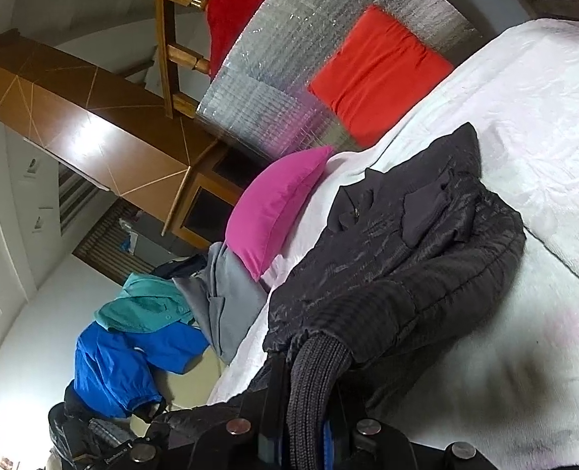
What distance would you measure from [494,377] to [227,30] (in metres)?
1.331

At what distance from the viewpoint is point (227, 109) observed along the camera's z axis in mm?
1263

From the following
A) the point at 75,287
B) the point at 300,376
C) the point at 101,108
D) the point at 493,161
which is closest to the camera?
the point at 300,376

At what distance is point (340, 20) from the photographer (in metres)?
0.908

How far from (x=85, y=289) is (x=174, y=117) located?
3.806 m

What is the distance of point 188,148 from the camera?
1.305m

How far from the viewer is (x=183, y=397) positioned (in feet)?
2.880

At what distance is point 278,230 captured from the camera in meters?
0.892

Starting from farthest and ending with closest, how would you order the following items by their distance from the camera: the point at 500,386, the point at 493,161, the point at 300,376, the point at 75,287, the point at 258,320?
the point at 75,287 > the point at 258,320 > the point at 493,161 > the point at 500,386 > the point at 300,376

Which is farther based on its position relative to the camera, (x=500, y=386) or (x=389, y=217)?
(x=389, y=217)

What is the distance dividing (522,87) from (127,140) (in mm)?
1382

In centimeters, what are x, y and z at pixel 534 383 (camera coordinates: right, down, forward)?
(19.7, 10.9, 17.2)

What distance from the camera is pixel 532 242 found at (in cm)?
25.0

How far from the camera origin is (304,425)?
8.2 cm

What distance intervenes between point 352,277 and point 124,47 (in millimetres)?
3763

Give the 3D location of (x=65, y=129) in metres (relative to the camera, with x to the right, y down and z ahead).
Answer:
(-1.106, -0.575, 1.217)

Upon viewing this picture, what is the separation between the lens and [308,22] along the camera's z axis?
938mm

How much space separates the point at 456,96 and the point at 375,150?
30.3cm

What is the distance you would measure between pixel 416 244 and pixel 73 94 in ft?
5.255

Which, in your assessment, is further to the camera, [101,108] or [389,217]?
[101,108]

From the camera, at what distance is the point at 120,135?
1204mm

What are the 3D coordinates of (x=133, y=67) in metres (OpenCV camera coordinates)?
(-1.927, -2.179, 3.183)
